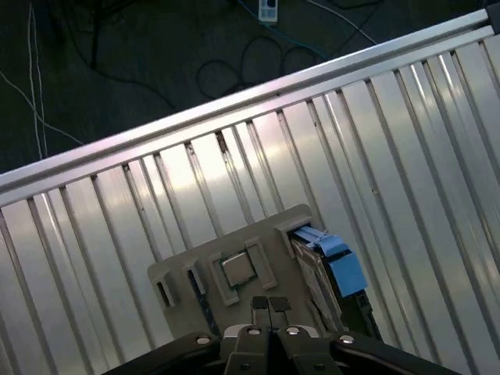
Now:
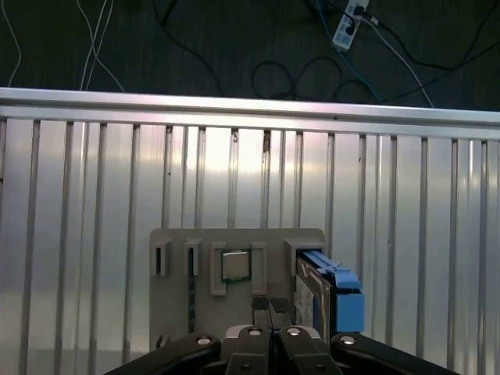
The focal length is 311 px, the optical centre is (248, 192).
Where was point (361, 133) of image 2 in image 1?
[307, 99]
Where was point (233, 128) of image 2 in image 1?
[185, 142]
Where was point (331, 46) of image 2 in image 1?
[260, 24]
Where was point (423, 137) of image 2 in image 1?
[365, 79]
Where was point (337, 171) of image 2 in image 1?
[299, 143]
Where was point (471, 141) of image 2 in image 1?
[411, 65]
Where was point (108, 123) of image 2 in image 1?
[65, 184]
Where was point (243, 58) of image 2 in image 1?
[182, 69]
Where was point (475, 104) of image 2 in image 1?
[414, 25]
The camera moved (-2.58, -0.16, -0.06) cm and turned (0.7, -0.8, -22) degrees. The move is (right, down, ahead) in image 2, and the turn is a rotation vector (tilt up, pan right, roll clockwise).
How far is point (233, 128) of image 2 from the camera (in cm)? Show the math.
Match in image 1: (185, 142)
Lens distortion: small
Without the rotation = (185, 142) rotated by (-0.7, 0.8, 22) degrees = (212, 127)
Disparity in x = 212 - 233 = -21 px
Pixels from centre = 212 - 248 = -36 px
Depth = (focal length × move right - pixels from centre × move ahead) / disparity = (311 × (-2.58) - (-36) × (-0.06)) / (-21) = (-802.38 - 2.16) / (-21) = -804.54 / (-21) = 38.3 cm
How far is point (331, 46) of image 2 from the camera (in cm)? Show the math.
Match in image 1: (260, 24)
Lens distortion: small
Without the rotation = (260, 24) rotated by (-0.7, 0.8, 22) degrees = (325, 46)
Disparity in x = 325 - 331 = -6 px, too small to triangulate
Estimated depth ≈ 124.0 cm
